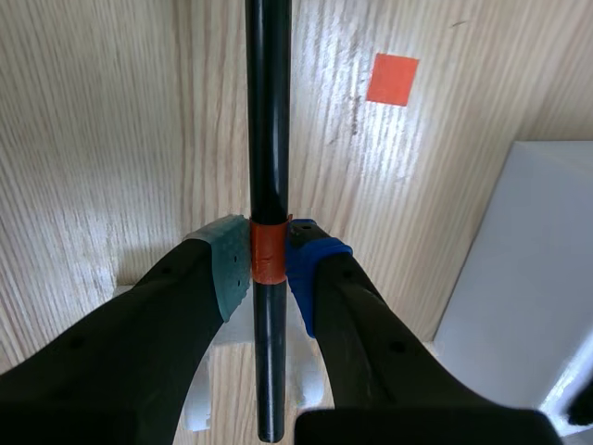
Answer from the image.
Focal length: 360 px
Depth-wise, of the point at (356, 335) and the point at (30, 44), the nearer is the point at (356, 335).
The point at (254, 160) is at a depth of 3.8 in.
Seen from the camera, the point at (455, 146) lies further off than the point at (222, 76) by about 1.8 in.
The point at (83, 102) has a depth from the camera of 4.8 in.
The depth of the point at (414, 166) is 6.9 in.
